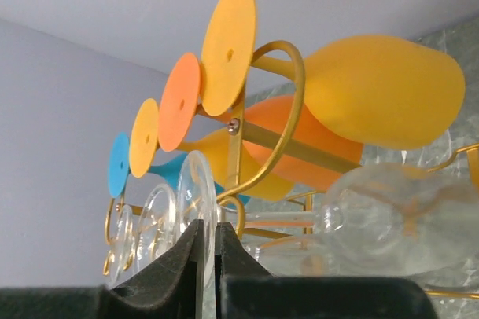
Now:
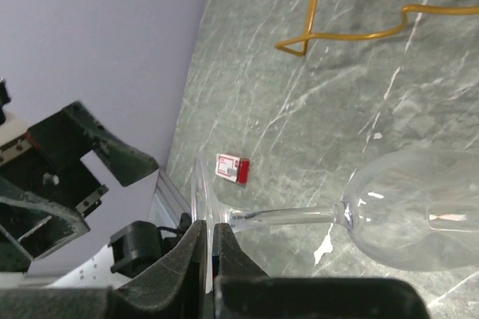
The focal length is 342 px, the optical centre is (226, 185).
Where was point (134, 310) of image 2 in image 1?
on the gripper
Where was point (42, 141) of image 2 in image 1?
moved
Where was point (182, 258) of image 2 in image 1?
on the gripper
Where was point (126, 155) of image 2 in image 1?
moved
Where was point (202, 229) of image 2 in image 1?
on the gripper
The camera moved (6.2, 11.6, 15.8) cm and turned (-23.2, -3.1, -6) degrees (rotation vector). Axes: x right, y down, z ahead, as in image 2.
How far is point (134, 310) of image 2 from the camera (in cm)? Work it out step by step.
Match in image 1: it moves with the camera, so can't triangulate
Estimated depth ≈ 4.0 cm
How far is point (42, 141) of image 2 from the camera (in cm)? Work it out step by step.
Match in image 1: it moved, so can't triangulate
Estimated depth ≈ 31.9 cm
